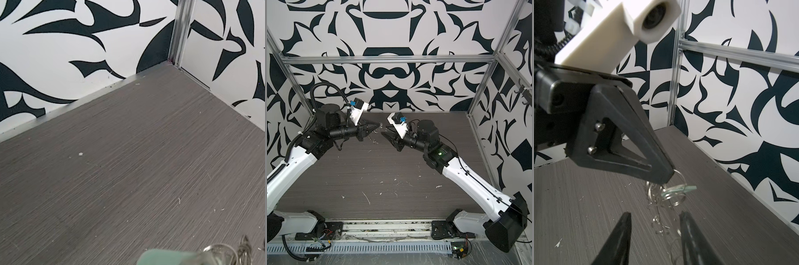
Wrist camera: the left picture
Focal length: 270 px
Tell me how far into the scene the point at 129,53 sits, measured from the camera.

approx. 0.765m

Tell me how far into the scene the point at 159,74 sits, measured from the camera.

approx. 0.813m

Tell me how far into the scene the point at 222,56 sits, measured from the camera.

approx. 0.777m

Tell me how far into the scene the point at 151,85 sits, measured from the camera.

approx. 0.773m

Tell me how far into the scene the point at 144,147 sits, measured from the camera.

approx. 0.621m

Tell me how far into the scene the point at 85,110 sits, measured from the camera.

approx. 0.684m

At what distance from the camera does the point at 62,68 appear?

approx. 0.657m

Compute the norm of the vector from the point at 144,147 to the point at 85,110.

approx. 0.161m

